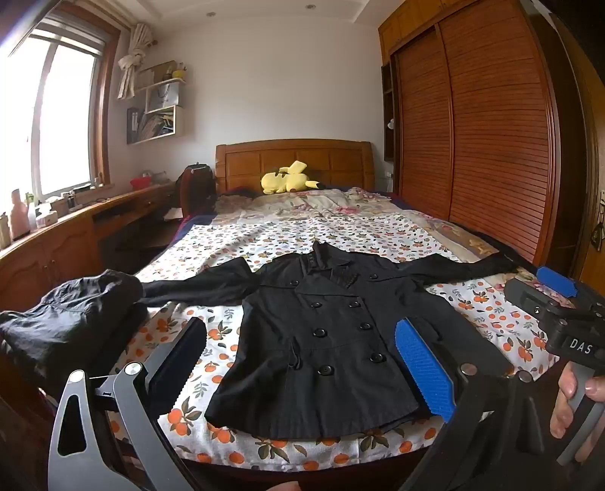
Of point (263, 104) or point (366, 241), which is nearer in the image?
point (366, 241)

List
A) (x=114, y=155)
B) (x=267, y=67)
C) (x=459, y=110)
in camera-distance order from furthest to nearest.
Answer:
(x=267, y=67) → (x=114, y=155) → (x=459, y=110)

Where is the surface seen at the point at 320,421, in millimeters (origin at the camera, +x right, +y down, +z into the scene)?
(26, 227, 256)

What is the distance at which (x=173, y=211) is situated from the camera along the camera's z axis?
168.4cm

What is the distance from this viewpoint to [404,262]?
70.7cm

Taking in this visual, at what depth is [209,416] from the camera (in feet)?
0.744

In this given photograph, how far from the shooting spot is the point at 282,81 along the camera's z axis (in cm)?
178.6

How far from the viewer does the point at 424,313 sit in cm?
44.4

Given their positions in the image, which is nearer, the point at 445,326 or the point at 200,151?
the point at 445,326

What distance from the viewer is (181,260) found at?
835 millimetres

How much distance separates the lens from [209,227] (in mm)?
1263

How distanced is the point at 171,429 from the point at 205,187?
174.0 cm

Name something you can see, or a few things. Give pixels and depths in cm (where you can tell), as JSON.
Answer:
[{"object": "slatted wardrobe", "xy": [472, 132], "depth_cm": 84.9}, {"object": "yellow plush toy", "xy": [287, 179], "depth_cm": 188.5}, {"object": "desk", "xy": [76, 223]}, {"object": "black double-breasted coat", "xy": [324, 340], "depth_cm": 42.8}, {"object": "bed", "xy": [302, 234], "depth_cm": 108.7}]

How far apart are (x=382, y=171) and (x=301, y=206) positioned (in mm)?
1129

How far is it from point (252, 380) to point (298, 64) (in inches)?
98.15

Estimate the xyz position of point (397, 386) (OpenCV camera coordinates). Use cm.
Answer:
(14.6, 19.9, 28.8)

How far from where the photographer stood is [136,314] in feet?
1.444

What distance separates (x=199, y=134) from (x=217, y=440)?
7.767 ft
